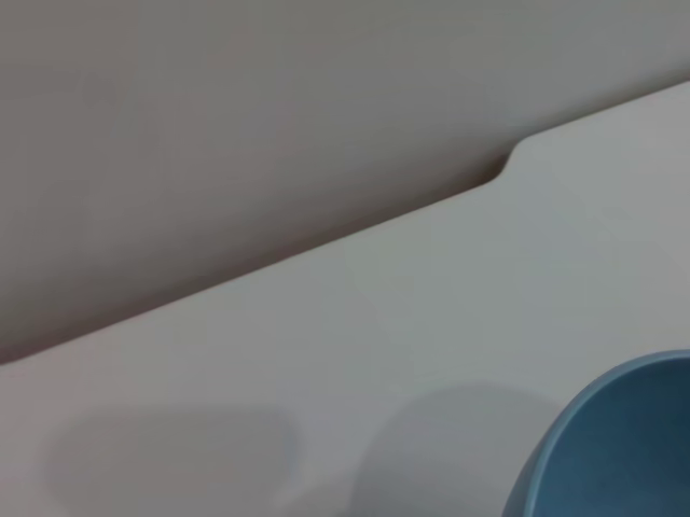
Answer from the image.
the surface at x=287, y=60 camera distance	307 mm.
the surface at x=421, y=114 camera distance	396 mm.
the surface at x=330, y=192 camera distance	412 mm.
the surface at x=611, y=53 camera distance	457 mm.
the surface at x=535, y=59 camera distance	413 mm.
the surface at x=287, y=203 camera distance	396 mm.
